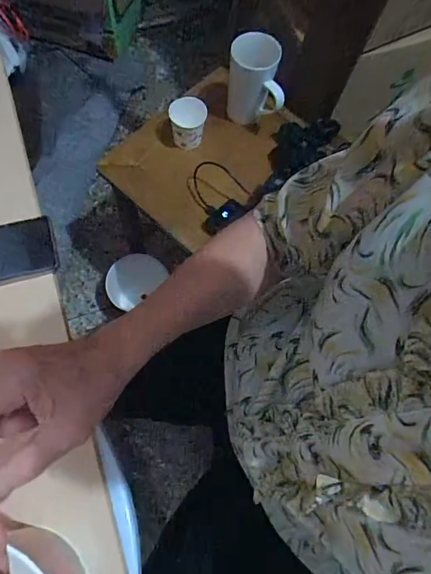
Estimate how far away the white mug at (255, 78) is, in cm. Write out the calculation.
Endpoints: (253, 31), (253, 123)
Real size ≈ 17.3 cm
Apparent size = 123 − 31 = 92 px
Focal length ≈ 410 px
Distance from the camera = focal length × real size / apparent size = 410 × 17.3 / 92 = 77.1 cm
